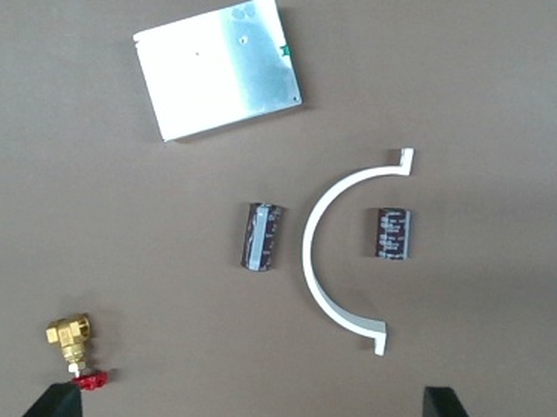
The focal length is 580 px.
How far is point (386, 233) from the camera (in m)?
0.55
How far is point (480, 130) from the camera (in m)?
0.56
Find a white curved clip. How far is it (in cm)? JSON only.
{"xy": [371, 328], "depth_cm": 55.5}
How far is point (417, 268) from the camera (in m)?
0.57
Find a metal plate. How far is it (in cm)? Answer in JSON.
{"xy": [218, 69], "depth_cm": 51.8}
